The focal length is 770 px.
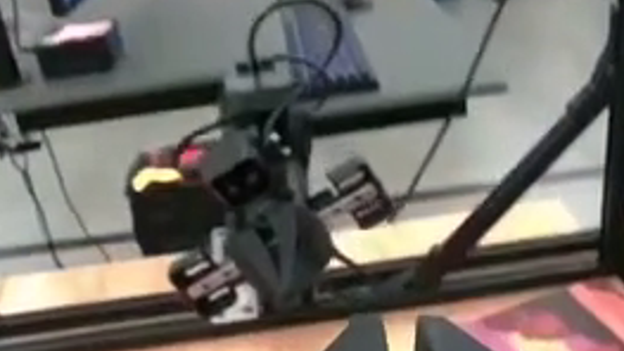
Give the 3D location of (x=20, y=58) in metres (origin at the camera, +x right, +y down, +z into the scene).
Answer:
(-0.462, -0.184, 1.246)

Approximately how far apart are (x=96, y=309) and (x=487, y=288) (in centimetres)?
43.9

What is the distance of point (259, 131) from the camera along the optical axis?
2.043 ft

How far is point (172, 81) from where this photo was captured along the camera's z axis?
1.138 m

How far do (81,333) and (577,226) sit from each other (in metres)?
0.587

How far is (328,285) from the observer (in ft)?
2.818

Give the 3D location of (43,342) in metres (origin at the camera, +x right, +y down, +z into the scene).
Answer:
(-0.291, 0.183, 0.833)

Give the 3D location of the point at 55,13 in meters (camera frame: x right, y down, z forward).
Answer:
(-0.352, -0.222, 1.084)

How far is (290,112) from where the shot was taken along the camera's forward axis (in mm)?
638

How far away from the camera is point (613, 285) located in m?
0.805

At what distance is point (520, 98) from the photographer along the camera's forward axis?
339.9 cm

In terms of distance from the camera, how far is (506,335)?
0.756 meters

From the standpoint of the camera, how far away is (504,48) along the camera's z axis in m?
3.981

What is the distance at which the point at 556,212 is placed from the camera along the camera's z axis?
37.38 inches

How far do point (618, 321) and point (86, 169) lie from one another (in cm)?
286.6
